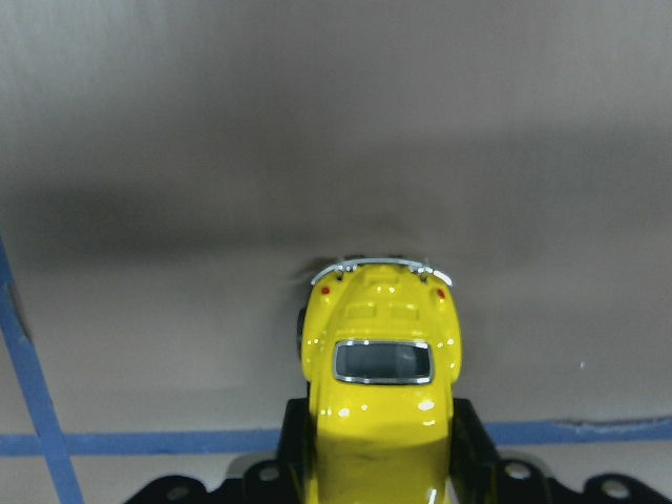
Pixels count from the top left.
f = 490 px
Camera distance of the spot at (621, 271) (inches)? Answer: I'd estimate 6.0 inches.
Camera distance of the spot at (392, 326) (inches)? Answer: I'd estimate 5.3 inches.
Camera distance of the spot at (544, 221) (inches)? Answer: I'd estimate 5.9 inches.
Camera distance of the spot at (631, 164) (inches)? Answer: I'd estimate 5.6 inches.
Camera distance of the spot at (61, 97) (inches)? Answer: I'd estimate 5.7 inches.
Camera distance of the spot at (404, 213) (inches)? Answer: I'd estimate 5.9 inches.
